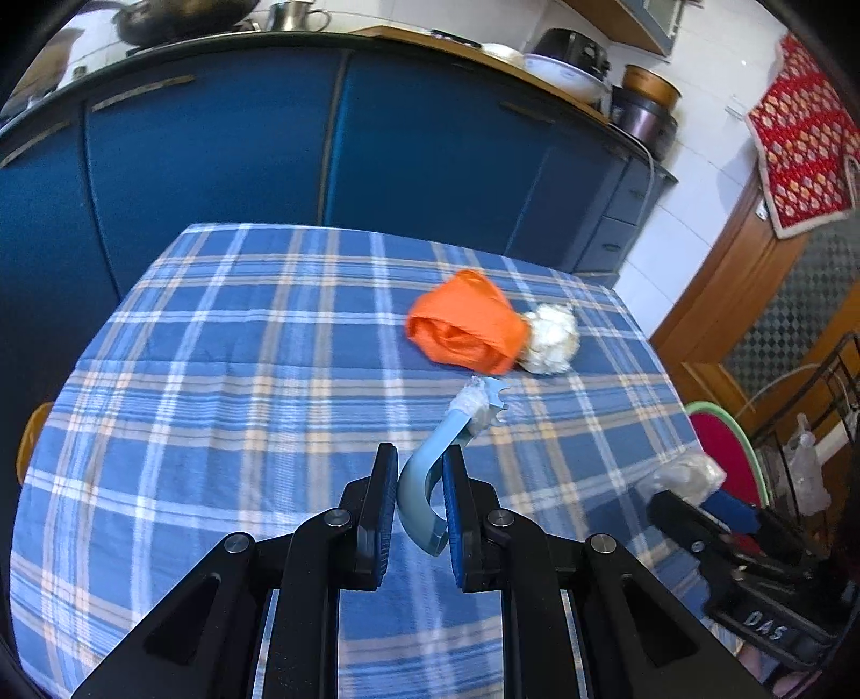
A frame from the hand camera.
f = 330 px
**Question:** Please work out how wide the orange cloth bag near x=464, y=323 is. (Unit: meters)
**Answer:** Approximately 0.075 meters

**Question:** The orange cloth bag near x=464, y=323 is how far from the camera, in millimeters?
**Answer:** Approximately 208 millimeters

